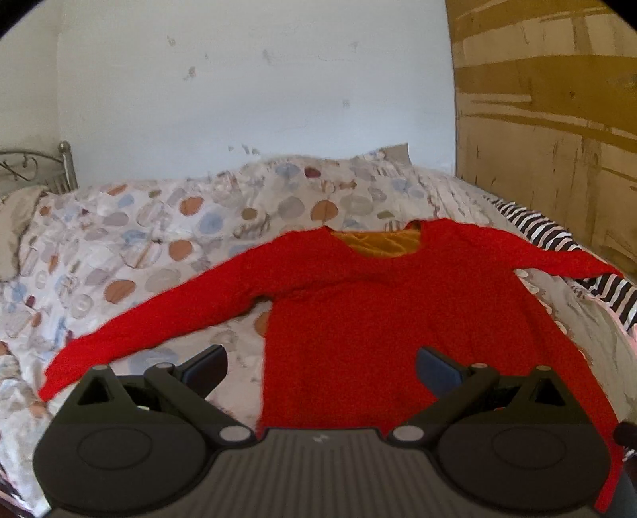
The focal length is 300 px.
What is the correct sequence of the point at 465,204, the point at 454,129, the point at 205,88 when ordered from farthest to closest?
the point at 454,129, the point at 205,88, the point at 465,204

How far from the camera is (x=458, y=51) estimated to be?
3.526ft

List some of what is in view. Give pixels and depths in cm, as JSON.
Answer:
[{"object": "bed", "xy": [159, 239], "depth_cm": 54.6}, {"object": "quilt", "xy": [120, 259], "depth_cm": 47.7}, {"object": "white wall", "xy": [259, 100], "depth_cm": 125.9}]

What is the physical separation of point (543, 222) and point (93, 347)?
972 mm

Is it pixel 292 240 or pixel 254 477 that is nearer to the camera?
pixel 254 477

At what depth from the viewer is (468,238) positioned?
483 millimetres

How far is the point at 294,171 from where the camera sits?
694 millimetres

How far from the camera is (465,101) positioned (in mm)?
1190

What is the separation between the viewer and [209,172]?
141.5 centimetres

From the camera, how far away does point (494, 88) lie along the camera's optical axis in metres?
0.927

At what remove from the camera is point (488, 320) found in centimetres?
29.1

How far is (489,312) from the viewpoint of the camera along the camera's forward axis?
0.304 metres

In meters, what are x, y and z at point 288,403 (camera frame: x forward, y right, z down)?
(0.245, -0.031, 0.113)

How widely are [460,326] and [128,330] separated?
1.406 ft

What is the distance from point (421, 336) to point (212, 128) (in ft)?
4.801

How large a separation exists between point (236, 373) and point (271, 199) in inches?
17.06

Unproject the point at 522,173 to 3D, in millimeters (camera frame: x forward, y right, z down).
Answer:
(921, 785, -403)
